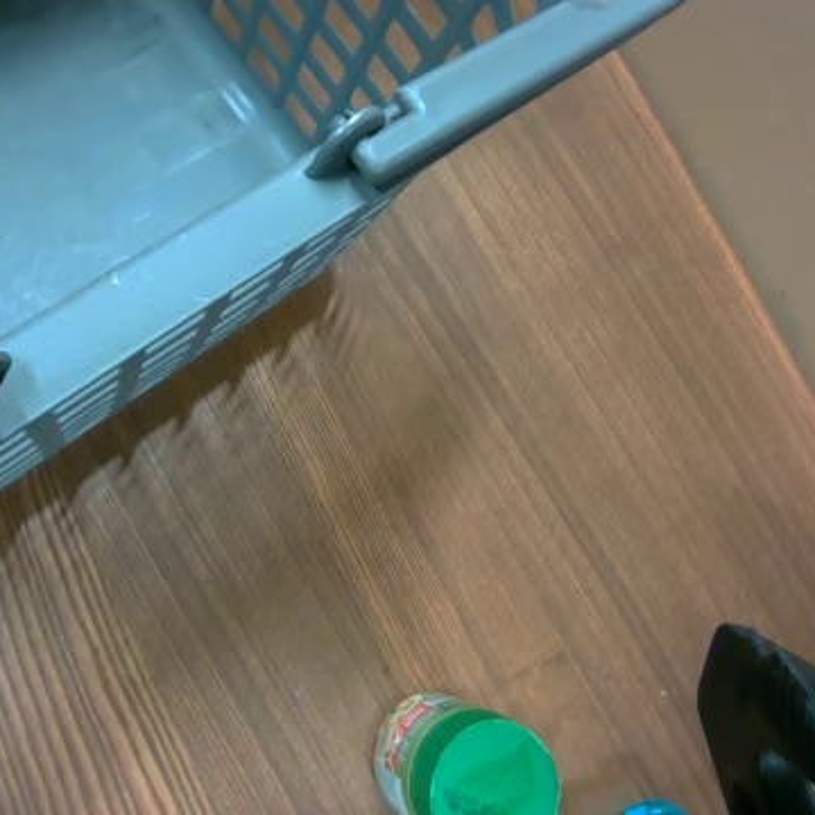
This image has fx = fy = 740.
### lateral/vertical alignment correction for the green lid at 494,779
7.3 cm to the right / 22.7 cm down

### Are my fingertips within 20 cm of the grey plastic basket at 21,184?
No

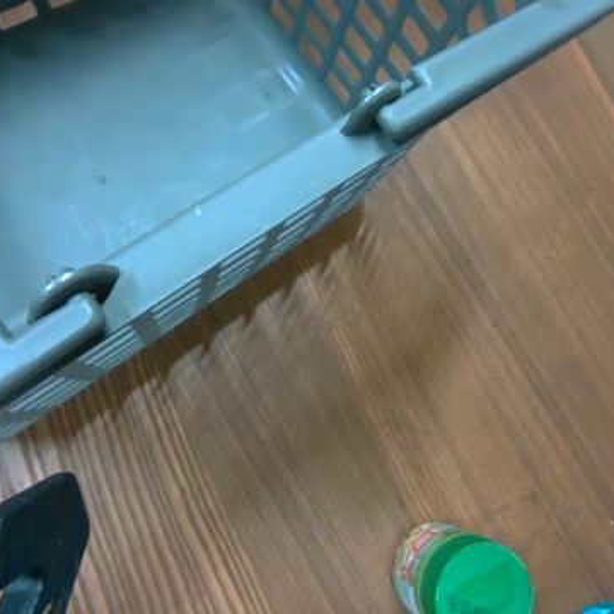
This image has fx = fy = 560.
### lateral/vertical alignment correction for the grey plastic basket at 116,142
17.6 cm to the left / 0.6 cm up

### Are my fingertips within 20 cm of the green lid at 485,582?
No

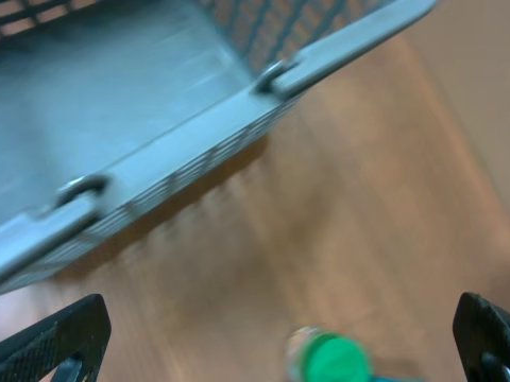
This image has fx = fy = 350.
### lateral/vertical alignment correction for the grey plastic basket at 108,93
19.6 cm to the left / 0.2 cm up

### Are my fingertips within 10 cm of the green lid at 338,361?
No

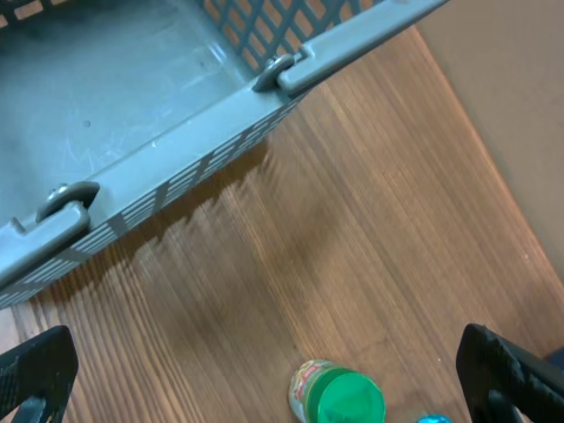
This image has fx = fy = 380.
### lateral/vertical alignment correction for the green lid at 353,403
7.5 cm to the right / 22.6 cm down

### Are my fingertips within 80 cm of the grey plastic basket at 105,95?
Yes

